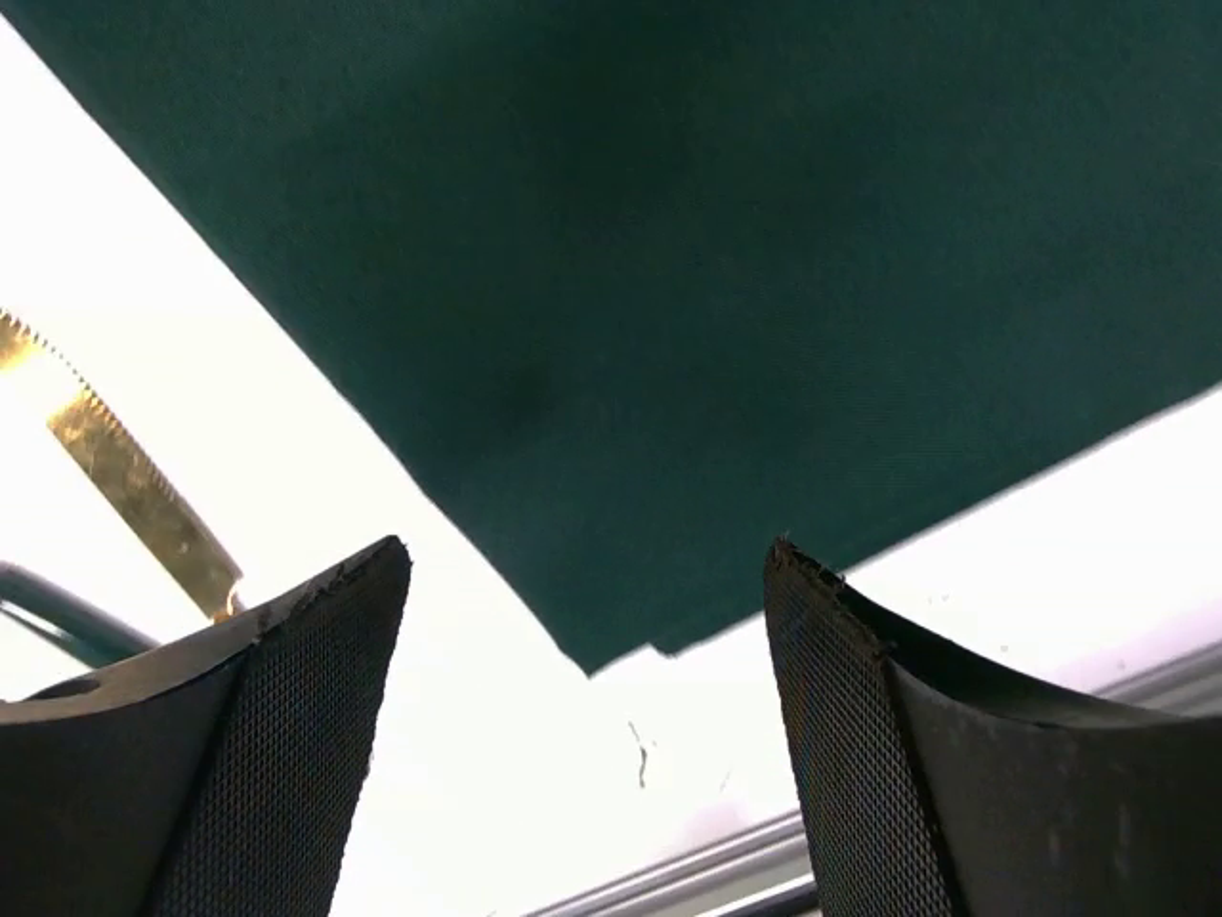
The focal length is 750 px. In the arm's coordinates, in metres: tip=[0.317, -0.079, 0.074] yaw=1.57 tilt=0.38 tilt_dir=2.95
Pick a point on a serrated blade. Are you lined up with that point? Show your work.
Serrated blade: pixel (44, 381)
Going straight down, the gripper lands at: (573, 421)
Gap right in the picture ≈ -0.136 m
Gap up in the picture ≈ 0.014 m
Picture right, in the arm's axes = (cos(yaw), sin(yaw)) = (cos(1.57), sin(1.57)) = (0.001, 1.000)
Picture up, in the arm's axes = (-sin(yaw), cos(yaw)) = (-1.000, 0.001)
Move = gap right * picture right + gap up * picture up = -0.136 * (0.001, 1.000) + 0.014 * (-1.000, 0.001) = (-0.014, -0.136) m
New position = tip + move = (0.317, -0.079) + (-0.014, -0.136) = (0.303, -0.215) m
Length of the move = sqrt((-0.014)^2 + (-0.136)^2) = 0.137 m
Lined up (within 0.02 m)? 0.137 >= 0.02, so no
